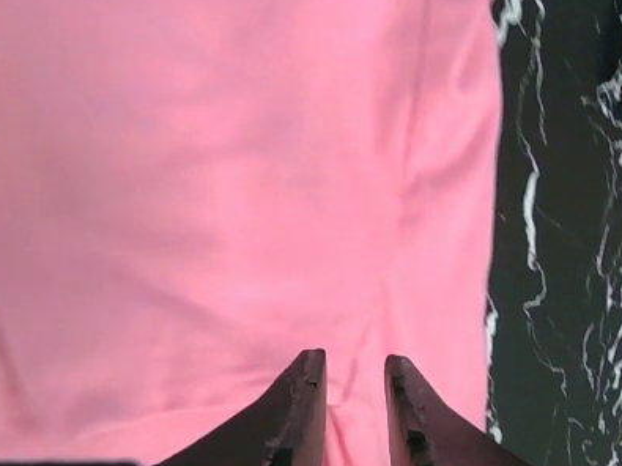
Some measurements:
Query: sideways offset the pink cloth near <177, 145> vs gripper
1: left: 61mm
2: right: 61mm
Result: 1
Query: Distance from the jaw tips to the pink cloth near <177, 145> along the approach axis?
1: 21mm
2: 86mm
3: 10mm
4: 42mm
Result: 2
